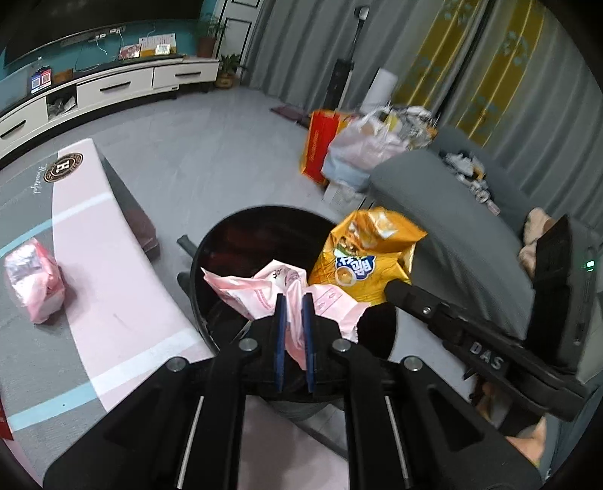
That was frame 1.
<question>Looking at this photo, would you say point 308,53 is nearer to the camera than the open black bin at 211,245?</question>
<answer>No.</answer>
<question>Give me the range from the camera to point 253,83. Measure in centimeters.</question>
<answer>Estimated at 206.4 cm.</answer>
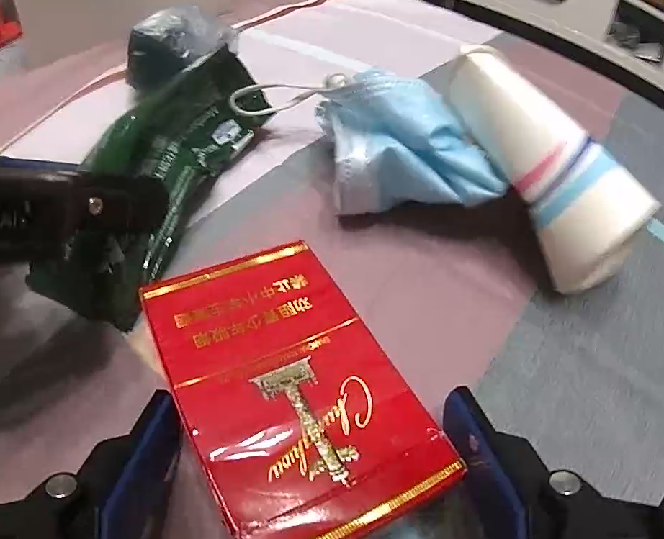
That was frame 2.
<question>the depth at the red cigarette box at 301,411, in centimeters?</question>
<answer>Roughly 10.0 cm from the viewpoint.</answer>
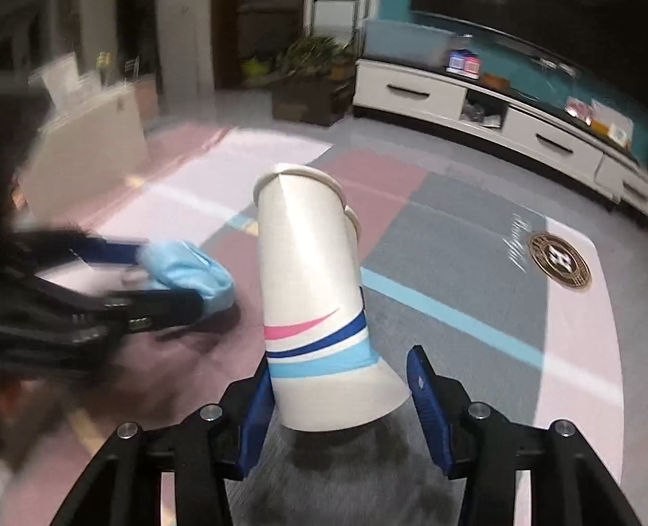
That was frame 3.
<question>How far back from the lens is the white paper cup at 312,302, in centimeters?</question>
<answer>It's roughly 9.3 cm from the lens.</answer>
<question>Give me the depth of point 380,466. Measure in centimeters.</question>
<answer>12.5 cm, roughly.</answer>
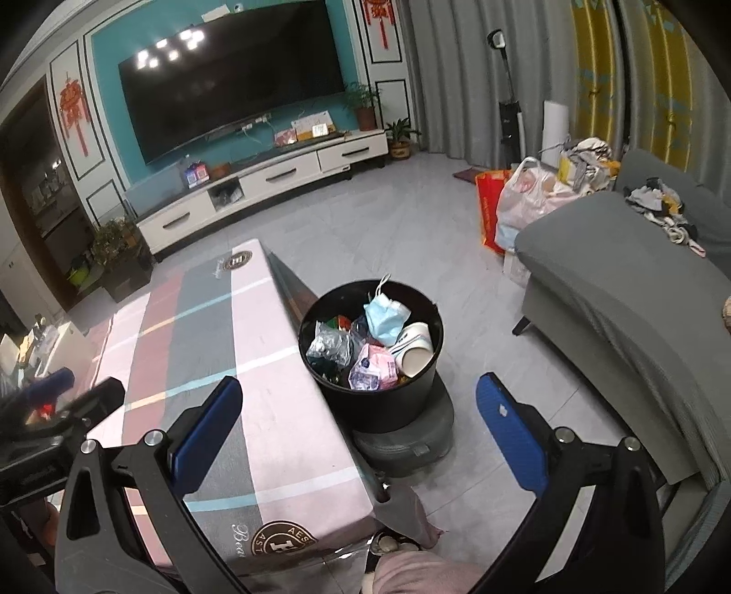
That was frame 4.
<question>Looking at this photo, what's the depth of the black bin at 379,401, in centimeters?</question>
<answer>35.7 cm.</answer>
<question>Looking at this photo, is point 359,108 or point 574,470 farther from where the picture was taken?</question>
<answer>Looks like point 359,108.</answer>
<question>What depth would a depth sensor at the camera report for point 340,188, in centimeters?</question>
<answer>I'd estimate 202.0 cm.</answer>
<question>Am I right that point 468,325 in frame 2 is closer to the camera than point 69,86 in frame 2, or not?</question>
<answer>Yes.</answer>
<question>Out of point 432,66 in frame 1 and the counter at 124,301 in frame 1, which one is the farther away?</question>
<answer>Point 432,66 in frame 1 lies farther out.</answer>
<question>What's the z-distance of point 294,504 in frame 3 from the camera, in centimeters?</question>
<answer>About 11.1 cm.</answer>
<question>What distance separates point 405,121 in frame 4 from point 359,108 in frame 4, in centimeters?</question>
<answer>It's about 51.3 cm.</answer>
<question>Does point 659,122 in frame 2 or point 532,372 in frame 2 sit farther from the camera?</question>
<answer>Farther: point 659,122 in frame 2</answer>
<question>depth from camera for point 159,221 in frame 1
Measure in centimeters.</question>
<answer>It's roughly 72.4 cm from the lens.</answer>
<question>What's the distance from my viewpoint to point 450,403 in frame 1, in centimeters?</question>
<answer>The depth is 4.4 cm.</answer>
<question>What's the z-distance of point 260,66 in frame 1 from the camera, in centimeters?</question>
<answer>190.6 cm or so.</answer>
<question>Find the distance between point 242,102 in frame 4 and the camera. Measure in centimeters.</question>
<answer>Somewhere near 158.3 cm.</answer>
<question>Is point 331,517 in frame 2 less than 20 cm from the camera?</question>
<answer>Yes.</answer>
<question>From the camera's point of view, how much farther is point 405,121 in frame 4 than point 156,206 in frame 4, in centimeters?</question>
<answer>The gap is 68.8 cm.</answer>
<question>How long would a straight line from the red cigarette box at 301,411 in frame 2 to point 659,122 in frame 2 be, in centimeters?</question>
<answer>I get 37.0 cm.</answer>
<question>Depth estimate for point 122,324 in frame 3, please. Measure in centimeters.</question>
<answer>Point 122,324 in frame 3 sits about 9.9 cm away.</answer>
